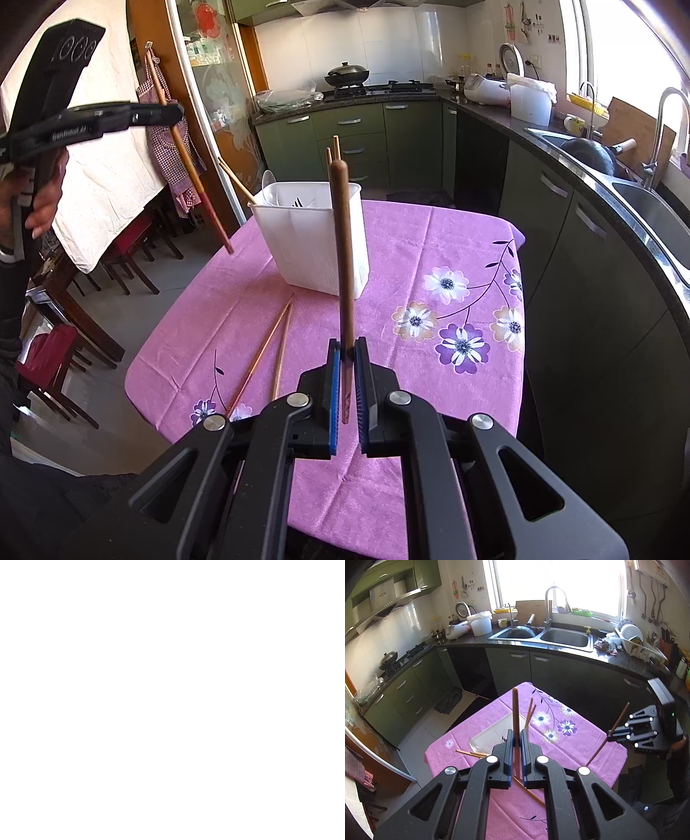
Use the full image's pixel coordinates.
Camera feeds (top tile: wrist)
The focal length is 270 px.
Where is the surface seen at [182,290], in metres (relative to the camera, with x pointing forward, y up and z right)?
(1.615, -0.043, -1.117)

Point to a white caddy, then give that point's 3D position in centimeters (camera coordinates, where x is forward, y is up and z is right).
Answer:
(311,241), at (32.6, 5.3, -3.9)

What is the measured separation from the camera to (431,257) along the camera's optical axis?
42.3cm

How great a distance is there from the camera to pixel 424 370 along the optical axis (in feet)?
0.972

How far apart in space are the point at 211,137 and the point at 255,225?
887 mm

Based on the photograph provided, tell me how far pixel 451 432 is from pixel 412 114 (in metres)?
1.842

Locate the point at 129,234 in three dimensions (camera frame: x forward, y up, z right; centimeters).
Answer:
(138.1, 34.6, -148.4)

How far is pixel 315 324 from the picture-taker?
1.219 ft

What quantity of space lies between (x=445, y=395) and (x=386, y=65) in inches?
90.16

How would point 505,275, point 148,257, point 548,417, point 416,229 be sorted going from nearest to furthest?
point 505,275, point 416,229, point 548,417, point 148,257

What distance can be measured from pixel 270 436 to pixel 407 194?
2.020 metres

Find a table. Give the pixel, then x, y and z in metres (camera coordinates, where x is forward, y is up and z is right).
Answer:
[432, 241], at (0.450, 0.075, 0.159)

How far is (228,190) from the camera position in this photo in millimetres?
1289

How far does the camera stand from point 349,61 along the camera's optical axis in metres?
1.551

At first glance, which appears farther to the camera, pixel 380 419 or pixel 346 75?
pixel 346 75

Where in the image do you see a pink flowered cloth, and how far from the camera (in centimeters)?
[452, 387], 27.3 centimeters

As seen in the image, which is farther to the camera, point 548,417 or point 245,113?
point 245,113

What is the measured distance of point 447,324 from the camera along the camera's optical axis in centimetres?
33.3

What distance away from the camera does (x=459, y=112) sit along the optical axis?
3.672 ft

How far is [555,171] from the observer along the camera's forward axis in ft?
1.693
